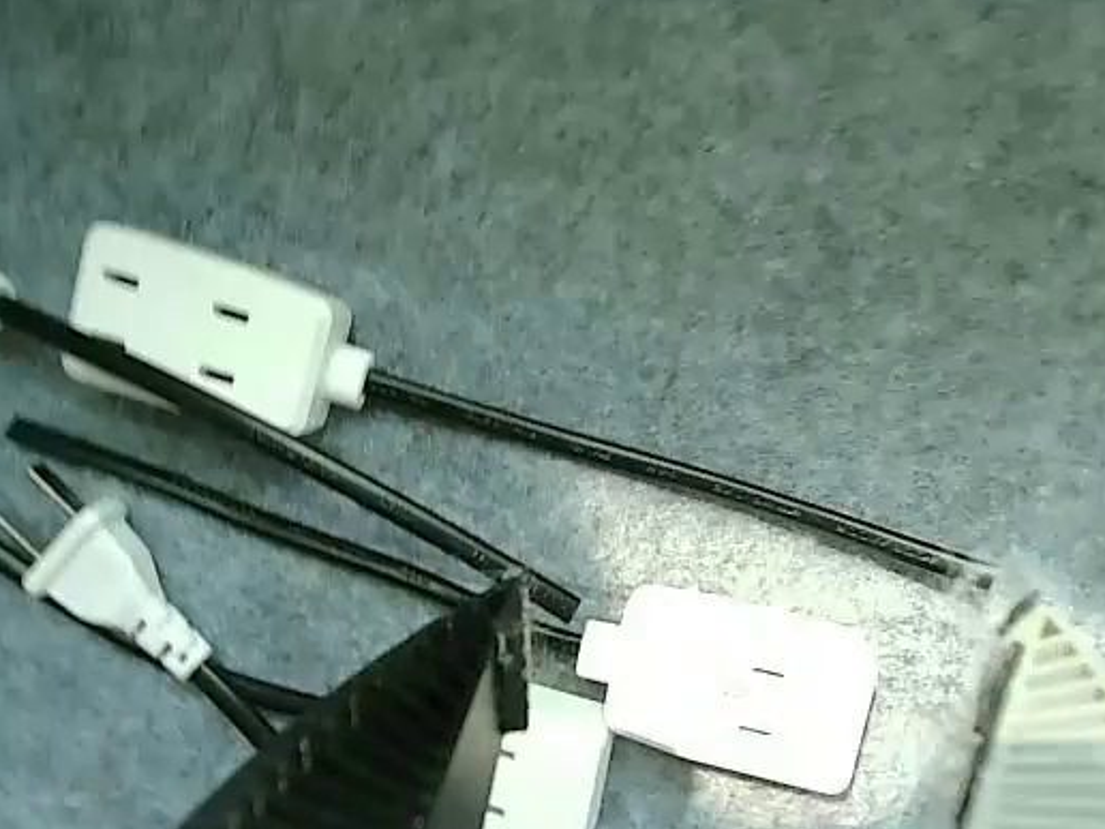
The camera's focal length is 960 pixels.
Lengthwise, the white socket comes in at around 2.5 inches.
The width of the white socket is 1.4 inches.
